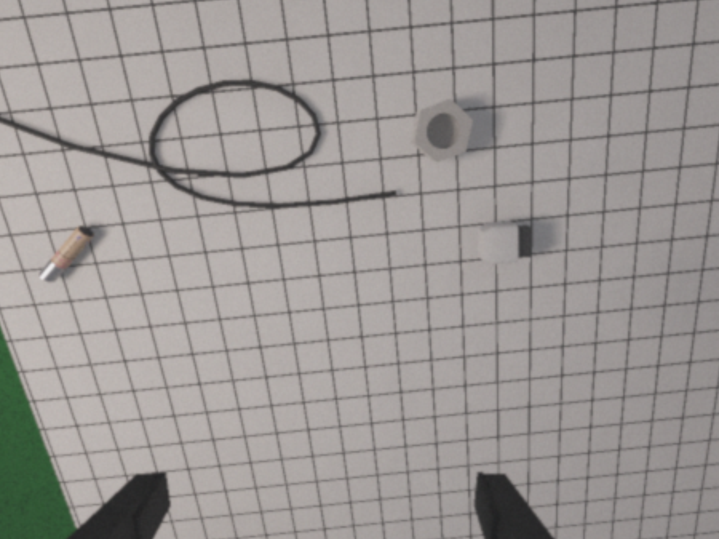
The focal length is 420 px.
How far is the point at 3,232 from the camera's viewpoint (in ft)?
0.930

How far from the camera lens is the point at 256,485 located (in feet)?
1.130

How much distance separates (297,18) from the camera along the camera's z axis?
248 millimetres

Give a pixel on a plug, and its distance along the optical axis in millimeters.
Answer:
(504, 242), 267 millimeters

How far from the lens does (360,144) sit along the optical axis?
0.880ft

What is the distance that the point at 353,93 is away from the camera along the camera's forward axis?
26.0 cm

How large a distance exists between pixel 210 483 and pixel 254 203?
23.1 centimetres

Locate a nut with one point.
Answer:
(457, 123)

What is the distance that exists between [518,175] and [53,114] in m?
0.294

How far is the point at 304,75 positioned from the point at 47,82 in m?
0.154

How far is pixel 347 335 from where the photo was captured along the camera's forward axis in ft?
1.006

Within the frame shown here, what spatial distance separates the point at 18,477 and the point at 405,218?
1.620 m

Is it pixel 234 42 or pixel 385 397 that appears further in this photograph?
pixel 385 397

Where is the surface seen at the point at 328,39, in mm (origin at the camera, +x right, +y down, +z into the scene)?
(-18, -137, 251)

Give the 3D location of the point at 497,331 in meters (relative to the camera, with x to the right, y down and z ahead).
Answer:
(0.102, 0.046, 0.307)

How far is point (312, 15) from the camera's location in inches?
9.73

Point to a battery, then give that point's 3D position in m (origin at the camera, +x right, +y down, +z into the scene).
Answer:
(66, 253), at (-0.188, -0.010, 0.277)

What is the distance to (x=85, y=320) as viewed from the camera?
302 millimetres
